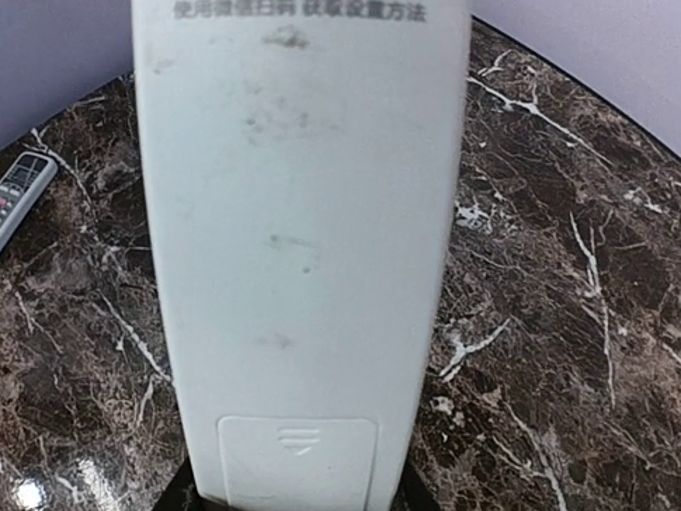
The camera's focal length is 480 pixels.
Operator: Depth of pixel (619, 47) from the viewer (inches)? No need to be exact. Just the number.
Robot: 17
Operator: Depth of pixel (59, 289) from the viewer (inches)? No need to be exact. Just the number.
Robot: 14
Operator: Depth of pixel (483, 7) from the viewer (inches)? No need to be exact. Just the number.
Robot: 22
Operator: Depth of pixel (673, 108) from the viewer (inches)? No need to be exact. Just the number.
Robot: 17
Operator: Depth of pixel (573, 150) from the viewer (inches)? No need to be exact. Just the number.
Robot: 17
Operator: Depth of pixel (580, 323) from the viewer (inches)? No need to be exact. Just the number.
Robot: 13
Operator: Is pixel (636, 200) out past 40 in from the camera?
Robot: no
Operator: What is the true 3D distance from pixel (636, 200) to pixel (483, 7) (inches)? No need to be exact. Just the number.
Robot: 13
